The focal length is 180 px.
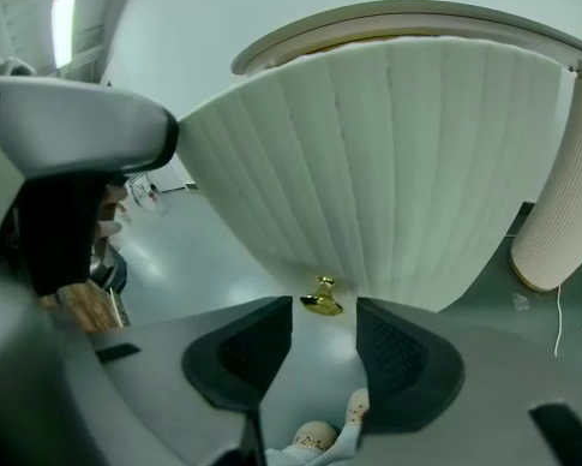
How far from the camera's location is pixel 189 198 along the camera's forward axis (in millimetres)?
2112

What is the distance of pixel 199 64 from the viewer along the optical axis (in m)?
0.847

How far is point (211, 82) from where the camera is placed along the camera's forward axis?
0.920 metres

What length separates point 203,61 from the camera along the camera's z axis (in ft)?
2.699

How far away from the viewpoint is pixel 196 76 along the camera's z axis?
36.65 inches

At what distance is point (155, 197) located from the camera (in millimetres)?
3097
